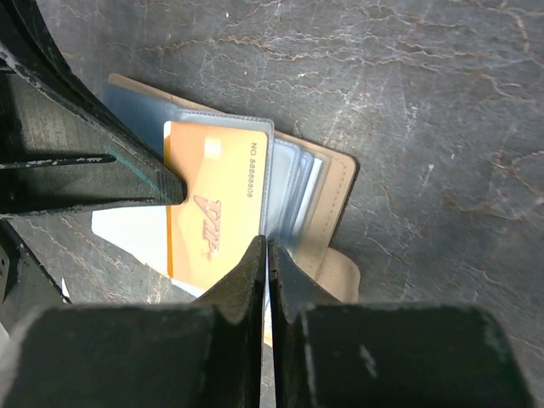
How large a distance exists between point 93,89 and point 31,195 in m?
0.10

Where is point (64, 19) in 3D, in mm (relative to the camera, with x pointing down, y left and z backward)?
(-125, 139, -223)

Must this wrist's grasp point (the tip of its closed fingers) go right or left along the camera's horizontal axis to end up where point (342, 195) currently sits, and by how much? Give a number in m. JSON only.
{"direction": "right", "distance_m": 0.033}

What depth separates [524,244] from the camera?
0.11 meters

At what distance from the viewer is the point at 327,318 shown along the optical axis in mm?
33

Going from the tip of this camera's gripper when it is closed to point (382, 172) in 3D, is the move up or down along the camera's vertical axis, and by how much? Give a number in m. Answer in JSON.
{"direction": "up", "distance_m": 0.030}

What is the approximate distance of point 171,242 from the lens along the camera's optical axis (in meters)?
0.18

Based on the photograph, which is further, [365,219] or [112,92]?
[112,92]

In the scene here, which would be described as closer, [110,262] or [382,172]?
[382,172]

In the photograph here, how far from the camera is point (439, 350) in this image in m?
0.03

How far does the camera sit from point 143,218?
0.20 m

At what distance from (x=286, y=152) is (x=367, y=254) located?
5.5cm

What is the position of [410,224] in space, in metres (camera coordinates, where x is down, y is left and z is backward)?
(0.008, -0.054, -0.129)

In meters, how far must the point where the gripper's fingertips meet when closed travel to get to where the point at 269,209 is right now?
0.02

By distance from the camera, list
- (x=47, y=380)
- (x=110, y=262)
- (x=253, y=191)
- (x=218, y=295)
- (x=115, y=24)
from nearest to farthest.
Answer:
(x=47, y=380) < (x=218, y=295) < (x=253, y=191) < (x=115, y=24) < (x=110, y=262)

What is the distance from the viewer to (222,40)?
161 millimetres

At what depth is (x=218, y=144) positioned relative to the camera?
0.15m

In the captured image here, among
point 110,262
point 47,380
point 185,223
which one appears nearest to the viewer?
point 47,380

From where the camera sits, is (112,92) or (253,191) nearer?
(253,191)

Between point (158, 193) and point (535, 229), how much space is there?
0.15 metres

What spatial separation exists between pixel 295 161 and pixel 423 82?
57 millimetres

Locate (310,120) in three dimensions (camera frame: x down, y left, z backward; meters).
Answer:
(-0.037, -0.017, -0.144)

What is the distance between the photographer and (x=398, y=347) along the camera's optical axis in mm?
31

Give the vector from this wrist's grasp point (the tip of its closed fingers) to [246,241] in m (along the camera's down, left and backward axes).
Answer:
(0.000, 0.009, -0.010)

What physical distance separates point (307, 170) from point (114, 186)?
0.09 meters

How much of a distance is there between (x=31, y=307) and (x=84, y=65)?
0.23 metres

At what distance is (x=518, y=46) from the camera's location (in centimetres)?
10.4
